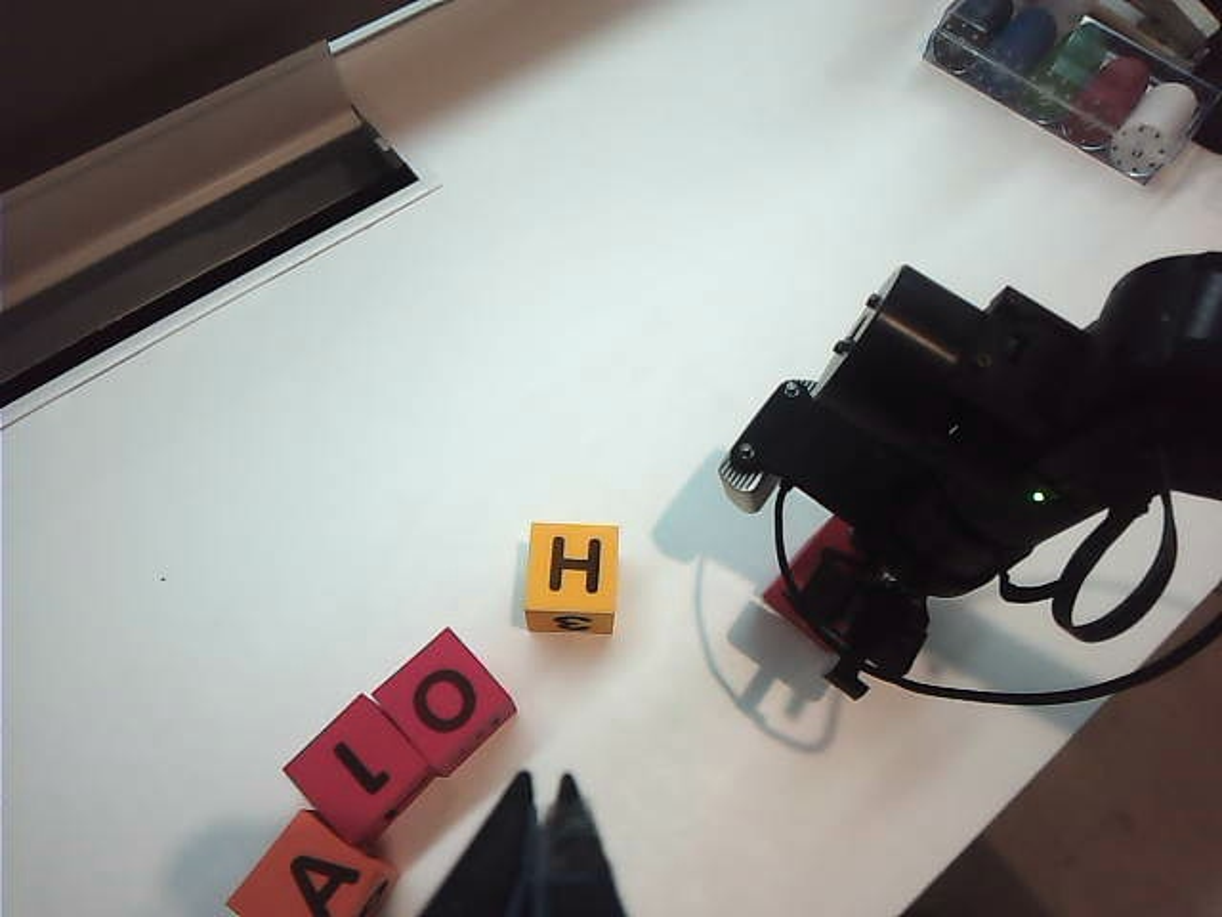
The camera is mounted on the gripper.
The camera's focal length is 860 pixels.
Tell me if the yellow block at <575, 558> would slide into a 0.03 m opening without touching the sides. Nope.
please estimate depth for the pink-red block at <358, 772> 0.434 m.
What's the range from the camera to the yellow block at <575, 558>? 0.481 m.
